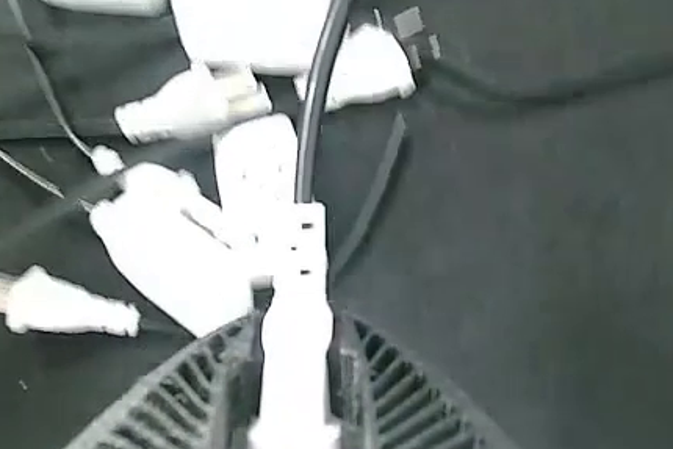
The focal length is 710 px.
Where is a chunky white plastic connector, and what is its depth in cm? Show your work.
Pixel: (199, 102)
Endpoints: (120, 127), (254, 80)
Apparent size = sqrt((254 - 120)^2 + (127 - 80)^2) = 142 px
Actual size ≈ 5.1 cm
Depth = focal length * actual size / apparent size = 710 * 5.1 / 142 = 25.5 cm
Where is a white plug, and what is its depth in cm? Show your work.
Pixel: (36, 301)
Endpoints: (51, 331), (53, 277)
Apparent size = sqrt((53 - 51)^2 + (331 - 277)^2) = 54 px
Actual size ≈ 1.8 cm
Depth = focal length * actual size / apparent size = 710 * 1.8 / 54 = 23.7 cm
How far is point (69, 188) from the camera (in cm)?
25.4
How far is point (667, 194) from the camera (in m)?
0.242
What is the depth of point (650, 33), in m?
0.257
